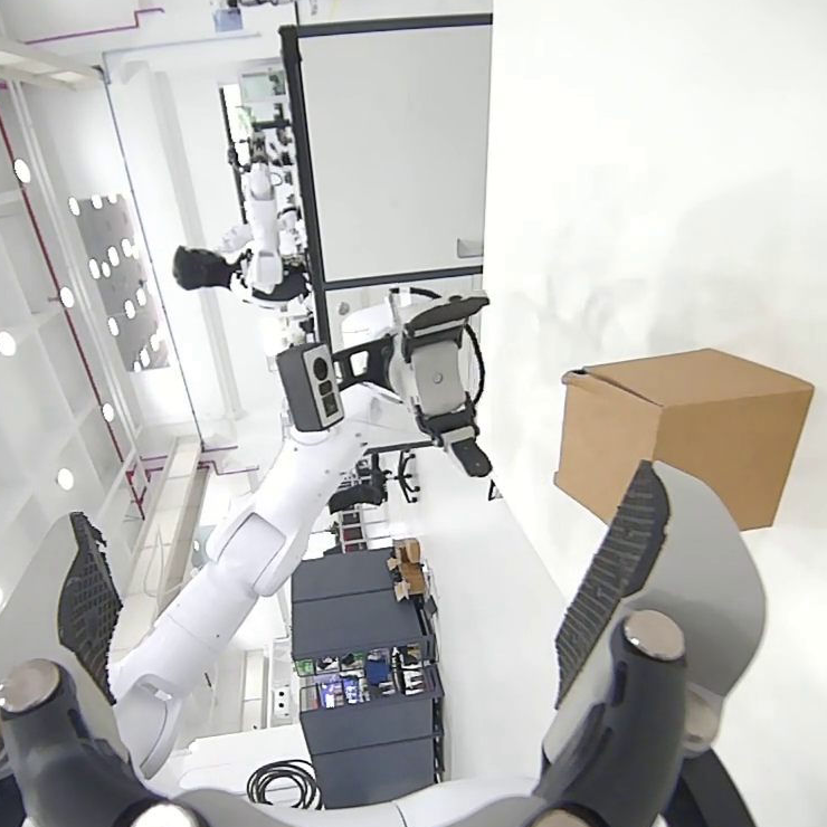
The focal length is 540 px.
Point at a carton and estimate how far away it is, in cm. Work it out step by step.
Position in the image: (688, 440)
Opposite edges: (562, 429), (797, 444)
Span in pixels = √((797 − 562)² + (444 − 429)²) = 235 px
Physical span ≈ 11.7 cm
Distance = focal length × physical span / span in pixels = 540 × 11.7 / 235 = 26.9 cm
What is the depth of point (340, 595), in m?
4.226
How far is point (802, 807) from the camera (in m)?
0.279
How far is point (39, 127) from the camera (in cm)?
515.4
